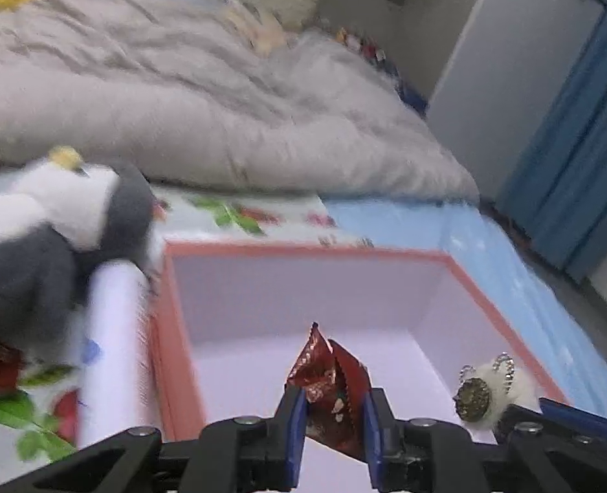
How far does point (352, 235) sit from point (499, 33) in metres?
1.518

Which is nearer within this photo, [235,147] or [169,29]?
[235,147]

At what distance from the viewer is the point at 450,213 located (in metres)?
0.897

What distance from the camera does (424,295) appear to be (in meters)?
0.533

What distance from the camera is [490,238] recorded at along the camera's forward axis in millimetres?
868

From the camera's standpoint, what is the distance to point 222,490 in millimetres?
70

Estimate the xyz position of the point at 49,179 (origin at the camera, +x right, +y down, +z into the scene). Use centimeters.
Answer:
(-24.0, -6.7, 41.0)

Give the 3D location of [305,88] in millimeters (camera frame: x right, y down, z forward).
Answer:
(2, -347, 1023)

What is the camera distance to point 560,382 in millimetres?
570

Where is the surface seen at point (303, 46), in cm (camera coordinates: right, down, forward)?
(-0.5, -51.4, 116.7)

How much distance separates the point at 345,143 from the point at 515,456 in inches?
29.52

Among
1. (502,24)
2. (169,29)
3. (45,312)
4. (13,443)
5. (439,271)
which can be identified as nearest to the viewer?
(13,443)

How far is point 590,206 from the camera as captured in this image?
6.408ft

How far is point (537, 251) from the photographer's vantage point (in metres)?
2.197

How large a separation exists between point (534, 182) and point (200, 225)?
2138mm

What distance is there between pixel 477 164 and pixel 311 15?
1032 millimetres

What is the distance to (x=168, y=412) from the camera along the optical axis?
34.3 cm

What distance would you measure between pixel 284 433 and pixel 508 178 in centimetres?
250.3

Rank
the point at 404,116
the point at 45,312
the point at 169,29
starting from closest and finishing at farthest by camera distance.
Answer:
the point at 45,312 < the point at 169,29 < the point at 404,116

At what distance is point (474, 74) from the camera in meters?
1.835

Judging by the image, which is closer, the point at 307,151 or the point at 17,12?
the point at 307,151

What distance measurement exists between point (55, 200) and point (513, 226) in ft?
7.873
